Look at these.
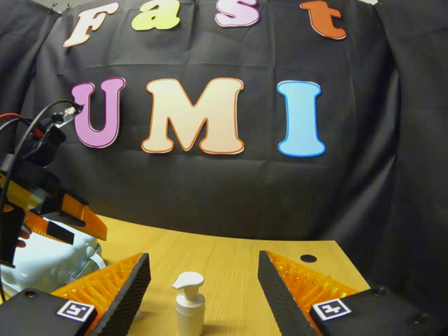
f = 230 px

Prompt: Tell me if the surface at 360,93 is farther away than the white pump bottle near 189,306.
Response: Yes

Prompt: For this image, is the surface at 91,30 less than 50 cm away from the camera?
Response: No

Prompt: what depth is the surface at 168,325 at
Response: Close to 32.0 cm.

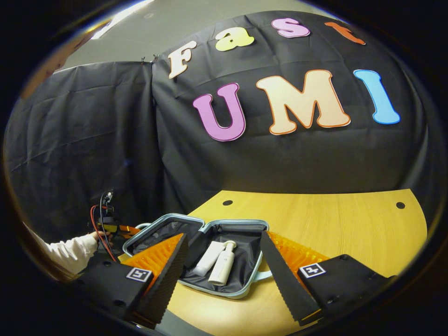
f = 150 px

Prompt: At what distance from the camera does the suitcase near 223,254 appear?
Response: Maybe 37.1 cm.

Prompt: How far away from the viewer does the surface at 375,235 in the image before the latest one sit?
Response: Somewhere near 74.7 cm.

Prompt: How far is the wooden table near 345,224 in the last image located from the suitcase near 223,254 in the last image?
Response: I'd say 43.7 cm.

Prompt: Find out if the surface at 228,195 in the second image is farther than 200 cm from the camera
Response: No

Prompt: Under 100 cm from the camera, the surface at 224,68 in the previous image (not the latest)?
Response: Yes

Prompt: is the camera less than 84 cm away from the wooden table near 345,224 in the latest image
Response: Yes

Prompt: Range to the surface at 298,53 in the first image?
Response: It's 72.9 cm away.

